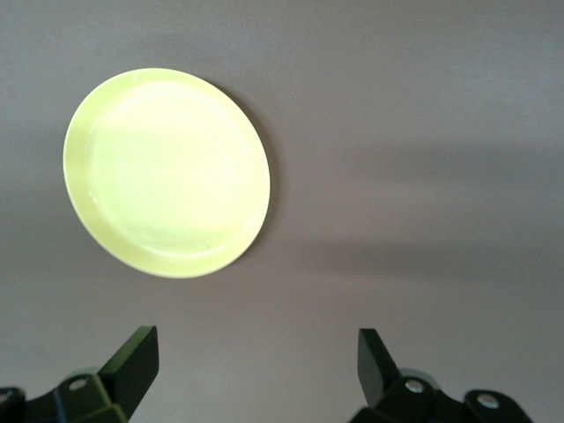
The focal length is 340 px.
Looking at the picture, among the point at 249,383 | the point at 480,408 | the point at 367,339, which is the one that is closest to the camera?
the point at 480,408

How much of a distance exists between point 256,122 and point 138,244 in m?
0.163

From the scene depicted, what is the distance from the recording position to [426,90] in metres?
0.269

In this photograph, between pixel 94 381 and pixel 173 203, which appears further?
pixel 173 203

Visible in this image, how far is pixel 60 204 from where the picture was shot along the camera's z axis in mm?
328

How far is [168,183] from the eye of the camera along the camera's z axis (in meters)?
0.309

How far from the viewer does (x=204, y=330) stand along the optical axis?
1.164 feet

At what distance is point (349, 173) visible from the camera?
29.3 cm

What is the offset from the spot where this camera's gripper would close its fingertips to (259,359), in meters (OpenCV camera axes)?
(-0.015, 0.095, 0.195)

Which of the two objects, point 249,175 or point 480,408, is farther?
point 249,175

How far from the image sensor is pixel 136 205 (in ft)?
1.042

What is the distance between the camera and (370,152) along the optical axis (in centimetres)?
28.6

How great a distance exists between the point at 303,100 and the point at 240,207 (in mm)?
107

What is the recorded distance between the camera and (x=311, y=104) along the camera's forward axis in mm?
280

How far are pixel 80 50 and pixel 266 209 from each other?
0.206 meters

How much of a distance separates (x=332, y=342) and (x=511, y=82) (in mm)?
277

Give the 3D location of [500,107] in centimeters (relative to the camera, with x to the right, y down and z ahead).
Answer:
(17.1, -8.4, 26.7)

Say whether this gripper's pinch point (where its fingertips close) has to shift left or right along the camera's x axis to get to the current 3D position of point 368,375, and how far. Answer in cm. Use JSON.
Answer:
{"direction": "right", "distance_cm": 4.3}

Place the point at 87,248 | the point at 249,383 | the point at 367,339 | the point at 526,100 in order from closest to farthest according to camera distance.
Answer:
the point at 367,339 → the point at 526,100 → the point at 87,248 → the point at 249,383

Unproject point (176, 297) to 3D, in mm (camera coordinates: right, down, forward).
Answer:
(-110, 86, 346)

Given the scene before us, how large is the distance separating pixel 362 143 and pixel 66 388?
0.251m

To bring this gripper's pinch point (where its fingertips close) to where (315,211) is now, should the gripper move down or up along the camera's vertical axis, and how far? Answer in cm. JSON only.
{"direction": "up", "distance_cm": 6.1}

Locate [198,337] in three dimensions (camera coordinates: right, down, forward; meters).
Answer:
(-0.090, 0.131, 0.358)

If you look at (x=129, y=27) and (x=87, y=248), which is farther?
(x=87, y=248)

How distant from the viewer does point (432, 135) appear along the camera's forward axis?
0.911 feet

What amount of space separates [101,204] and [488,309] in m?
0.377

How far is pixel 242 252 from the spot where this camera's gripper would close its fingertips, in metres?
0.148
